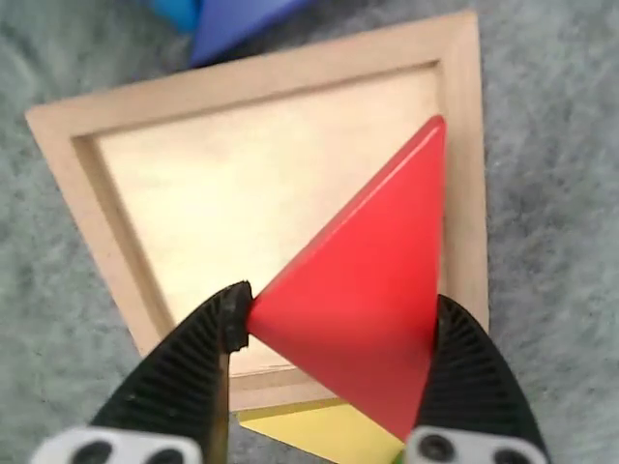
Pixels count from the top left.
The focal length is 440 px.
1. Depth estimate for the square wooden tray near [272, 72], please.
11.8 cm
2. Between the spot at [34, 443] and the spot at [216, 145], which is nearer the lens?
the spot at [216, 145]
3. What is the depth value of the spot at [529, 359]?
18.3 cm
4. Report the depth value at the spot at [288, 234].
14.6 cm
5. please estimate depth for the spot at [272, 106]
12.7 cm
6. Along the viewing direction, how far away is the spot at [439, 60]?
11.9 cm
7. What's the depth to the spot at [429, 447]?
7.4 cm
